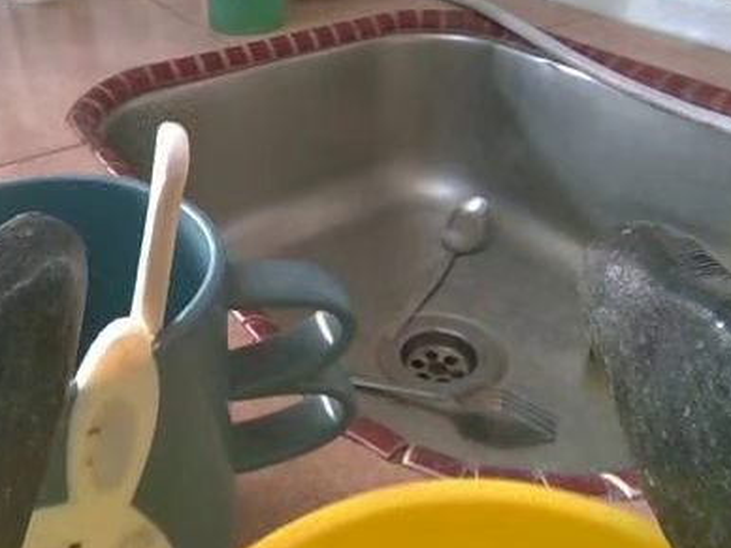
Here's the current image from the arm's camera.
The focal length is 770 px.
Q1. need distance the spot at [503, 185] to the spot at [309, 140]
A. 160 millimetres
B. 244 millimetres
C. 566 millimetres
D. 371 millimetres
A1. A. 160 millimetres

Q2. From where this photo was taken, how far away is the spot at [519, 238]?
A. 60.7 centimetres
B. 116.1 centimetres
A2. A. 60.7 centimetres

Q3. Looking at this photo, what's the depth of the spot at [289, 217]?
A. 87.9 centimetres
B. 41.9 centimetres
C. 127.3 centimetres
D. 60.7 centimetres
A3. D. 60.7 centimetres

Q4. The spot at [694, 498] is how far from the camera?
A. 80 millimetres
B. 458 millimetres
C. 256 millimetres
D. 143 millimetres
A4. A. 80 millimetres

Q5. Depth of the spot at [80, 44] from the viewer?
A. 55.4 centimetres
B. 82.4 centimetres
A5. A. 55.4 centimetres

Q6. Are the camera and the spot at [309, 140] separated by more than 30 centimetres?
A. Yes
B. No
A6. A. Yes

